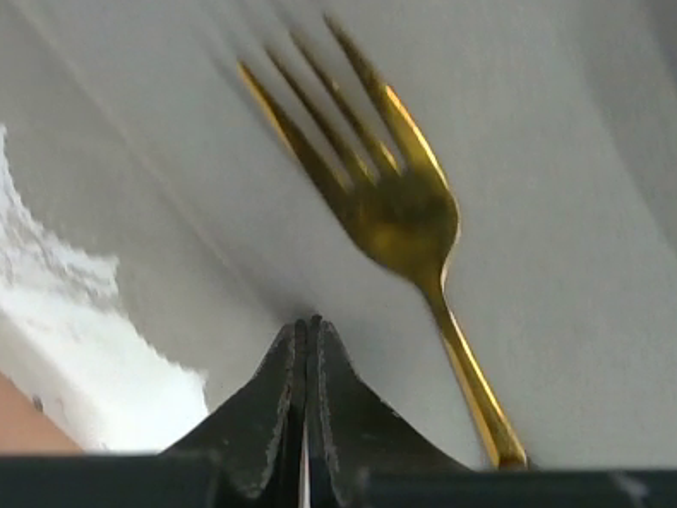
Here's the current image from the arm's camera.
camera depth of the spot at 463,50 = 11.9 centimetres.
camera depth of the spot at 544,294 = 13.9 centimetres.
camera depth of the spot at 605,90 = 11.8 centimetres.
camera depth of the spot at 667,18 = 11.1 centimetres.
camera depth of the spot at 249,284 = 15.3 centimetres.
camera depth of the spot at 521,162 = 12.7 centimetres.
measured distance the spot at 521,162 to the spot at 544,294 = 2.9 centimetres.
